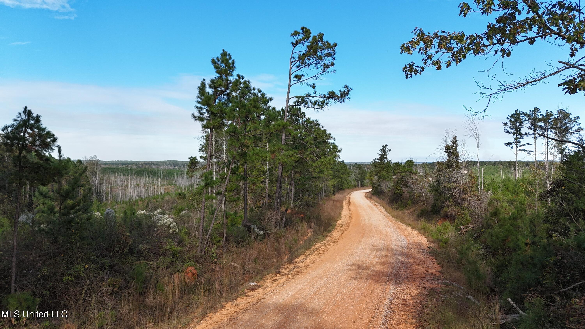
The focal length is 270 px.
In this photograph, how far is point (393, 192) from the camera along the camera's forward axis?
3488cm

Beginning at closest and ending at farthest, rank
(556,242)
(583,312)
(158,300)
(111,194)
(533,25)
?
1. (583,312)
2. (533,25)
3. (556,242)
4. (158,300)
5. (111,194)

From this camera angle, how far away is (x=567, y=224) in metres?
5.19

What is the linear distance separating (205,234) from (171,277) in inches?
108

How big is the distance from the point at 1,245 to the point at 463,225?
16.3 m

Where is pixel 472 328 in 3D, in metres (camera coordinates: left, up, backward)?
(-3.06, -2.78, -4.51)

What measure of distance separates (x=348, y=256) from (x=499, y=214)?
5743 mm

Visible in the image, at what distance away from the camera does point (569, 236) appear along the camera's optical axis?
5.17 m

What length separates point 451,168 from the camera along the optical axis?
61.4 ft

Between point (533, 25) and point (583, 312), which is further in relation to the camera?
point (533, 25)

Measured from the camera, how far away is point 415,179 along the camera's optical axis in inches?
1069

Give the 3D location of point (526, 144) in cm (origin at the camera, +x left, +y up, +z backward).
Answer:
(-3512, 301, -3991)

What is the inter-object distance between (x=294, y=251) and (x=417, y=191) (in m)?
19.9

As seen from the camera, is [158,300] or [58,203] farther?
[58,203]

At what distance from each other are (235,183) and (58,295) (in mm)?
5604

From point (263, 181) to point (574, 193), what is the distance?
17.2 meters

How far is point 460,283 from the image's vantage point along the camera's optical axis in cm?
730

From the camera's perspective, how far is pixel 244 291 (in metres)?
7.02

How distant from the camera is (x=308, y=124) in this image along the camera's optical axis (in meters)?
15.8

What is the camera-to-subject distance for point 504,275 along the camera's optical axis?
5.98 meters

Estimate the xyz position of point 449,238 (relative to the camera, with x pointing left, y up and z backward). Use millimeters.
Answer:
(-6950, -3262, -11781)

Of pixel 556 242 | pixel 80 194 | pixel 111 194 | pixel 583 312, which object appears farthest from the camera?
pixel 111 194

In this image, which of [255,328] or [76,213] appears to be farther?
[76,213]
